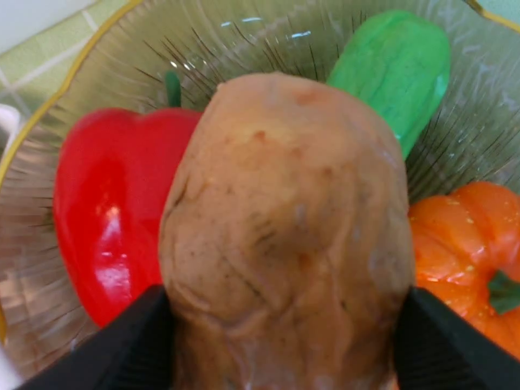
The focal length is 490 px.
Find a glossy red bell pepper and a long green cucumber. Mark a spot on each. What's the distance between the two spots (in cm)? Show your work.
Glossy red bell pepper: pixel (107, 216), depth ≈ 15.6 cm
Long green cucumber: pixel (394, 71), depth ≈ 18.2 cm
Offset across the image ≈ 11.1 cm
Depth offset = 18.2 - 15.6 = 2.6 cm
Straight-line distance = √(offset across the image² + depth offset²) = √(11.1² + 2.6²) = 11.4 cm
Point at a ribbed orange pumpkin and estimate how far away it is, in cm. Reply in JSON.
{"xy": [501, 254], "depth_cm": 17.1}
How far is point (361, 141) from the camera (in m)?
0.10
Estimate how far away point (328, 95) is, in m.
0.11
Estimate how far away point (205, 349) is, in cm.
9.8
